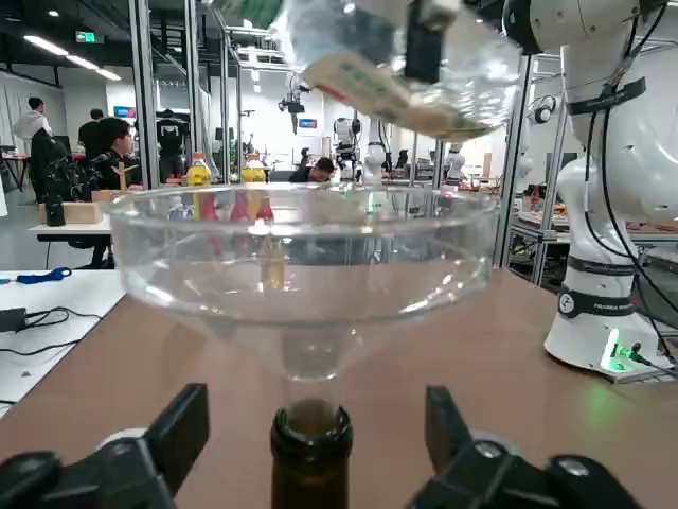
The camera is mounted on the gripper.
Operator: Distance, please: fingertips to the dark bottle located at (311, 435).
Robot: 1.8 cm
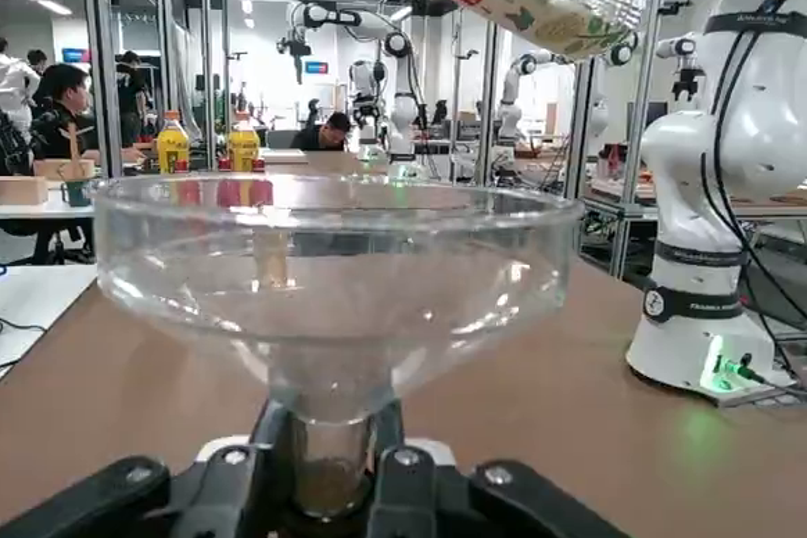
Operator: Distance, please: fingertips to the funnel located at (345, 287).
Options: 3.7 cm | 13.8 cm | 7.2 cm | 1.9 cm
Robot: 7.2 cm
